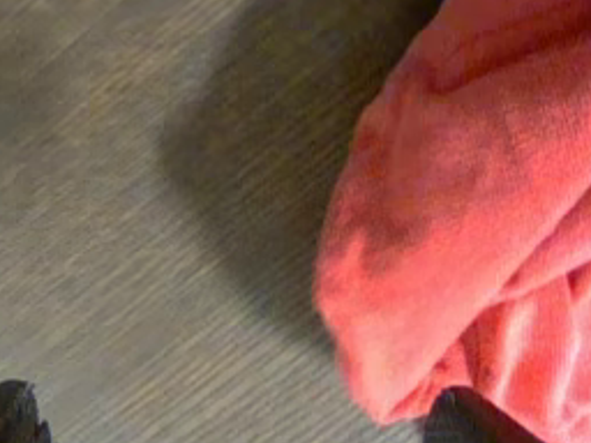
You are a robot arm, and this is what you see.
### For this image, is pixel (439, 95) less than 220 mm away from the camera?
Yep.

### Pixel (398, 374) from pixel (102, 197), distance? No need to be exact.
69 mm.

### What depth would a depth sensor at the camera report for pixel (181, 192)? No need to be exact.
157 mm.

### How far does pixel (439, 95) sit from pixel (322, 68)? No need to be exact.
37 mm.

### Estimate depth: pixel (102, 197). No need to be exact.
155 mm.

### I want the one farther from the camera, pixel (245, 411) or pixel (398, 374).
Pixel (245, 411).

